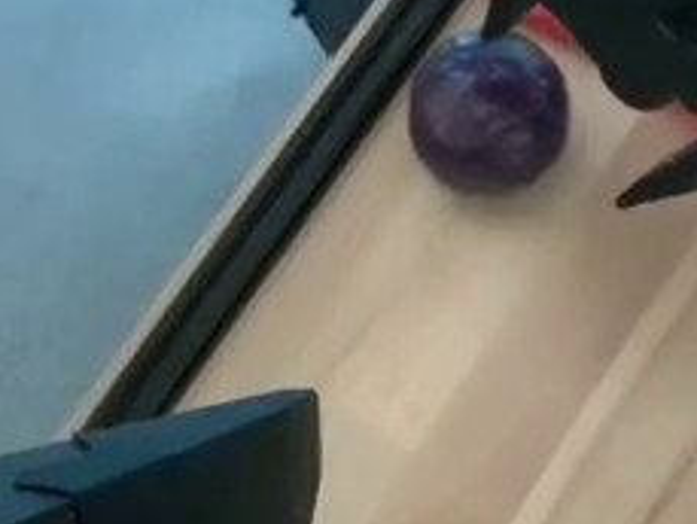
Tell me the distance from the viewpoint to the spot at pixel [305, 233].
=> Approx. 44.4 cm.
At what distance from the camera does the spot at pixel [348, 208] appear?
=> Approx. 44.2 cm.
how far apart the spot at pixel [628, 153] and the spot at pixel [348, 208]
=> Approx. 12.5 cm.
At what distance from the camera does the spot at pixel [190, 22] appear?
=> Approx. 149.8 cm.
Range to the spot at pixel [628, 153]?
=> Approx. 41.4 cm.
